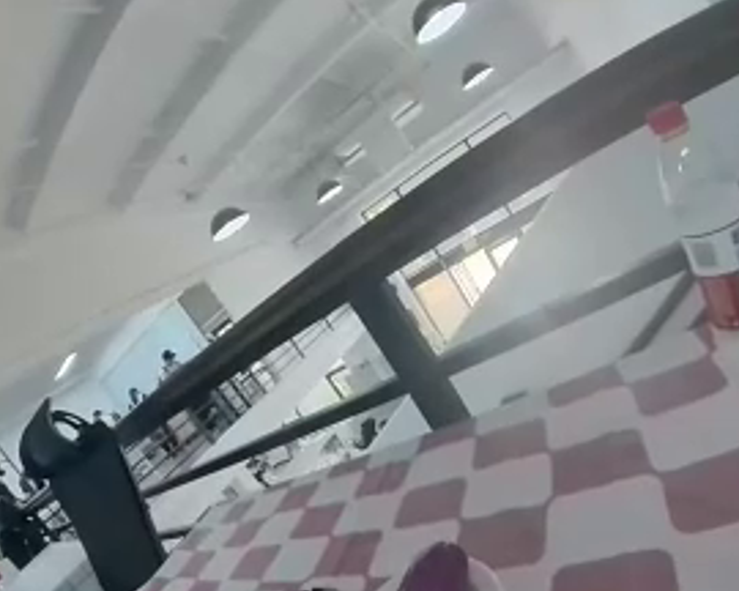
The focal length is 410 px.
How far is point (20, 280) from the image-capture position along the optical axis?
391.1cm

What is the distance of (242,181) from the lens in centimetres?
636.2

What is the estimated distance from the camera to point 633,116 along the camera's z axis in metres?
0.46

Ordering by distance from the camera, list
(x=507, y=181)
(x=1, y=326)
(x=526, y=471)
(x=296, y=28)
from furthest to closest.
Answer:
(x=296, y=28)
(x=1, y=326)
(x=507, y=181)
(x=526, y=471)

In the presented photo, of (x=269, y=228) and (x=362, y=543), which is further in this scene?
(x=269, y=228)

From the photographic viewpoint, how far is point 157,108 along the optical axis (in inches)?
171.50

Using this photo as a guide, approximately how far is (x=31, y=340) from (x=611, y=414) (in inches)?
208.28

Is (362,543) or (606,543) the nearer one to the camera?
(606,543)

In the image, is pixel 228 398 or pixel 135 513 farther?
pixel 228 398

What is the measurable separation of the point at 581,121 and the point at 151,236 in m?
5.96

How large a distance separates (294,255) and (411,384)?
21.284ft

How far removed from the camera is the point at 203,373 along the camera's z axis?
78.7 cm

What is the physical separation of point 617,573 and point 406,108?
268.33 inches

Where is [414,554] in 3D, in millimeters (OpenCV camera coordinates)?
(51, 250, 355)

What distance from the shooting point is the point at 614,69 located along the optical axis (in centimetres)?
44.7

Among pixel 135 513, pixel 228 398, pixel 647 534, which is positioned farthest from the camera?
pixel 228 398

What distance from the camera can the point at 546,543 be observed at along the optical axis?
29.8 centimetres

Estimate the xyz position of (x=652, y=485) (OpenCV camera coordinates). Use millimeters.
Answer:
(241, 143, 289)

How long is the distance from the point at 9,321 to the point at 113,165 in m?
2.22

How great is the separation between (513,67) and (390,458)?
6.62m

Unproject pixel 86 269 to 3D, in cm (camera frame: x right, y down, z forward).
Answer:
(-349.4, -47.9, 456.1)

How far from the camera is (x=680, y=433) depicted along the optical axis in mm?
320

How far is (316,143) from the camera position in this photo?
6699 mm
